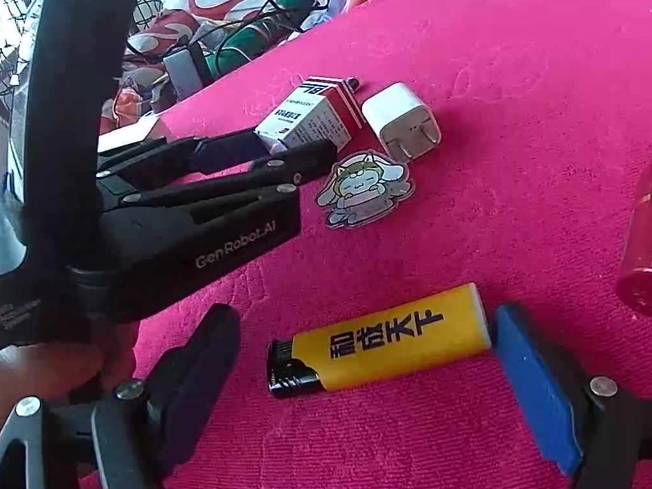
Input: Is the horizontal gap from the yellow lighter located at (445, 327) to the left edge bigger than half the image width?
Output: yes
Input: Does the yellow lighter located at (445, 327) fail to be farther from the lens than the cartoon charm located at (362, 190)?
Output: yes
